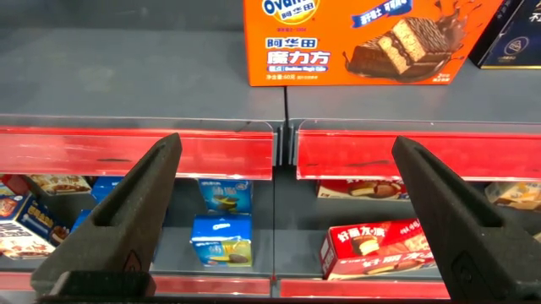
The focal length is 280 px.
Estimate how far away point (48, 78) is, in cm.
24.6
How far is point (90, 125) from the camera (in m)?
0.21
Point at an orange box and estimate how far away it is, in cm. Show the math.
Position in the image: (327, 42)
Opposite edges: (246, 43), (474, 43)
Size in pixels = 474 - 246 = 228 px
Real size ~ 17.4 cm
Distance from the camera = focal length * real size / size in pixels = 280 * 17.4 / 228 = 21.4 cm
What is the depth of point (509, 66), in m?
0.25
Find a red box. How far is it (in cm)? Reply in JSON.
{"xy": [376, 248], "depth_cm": 45.5}
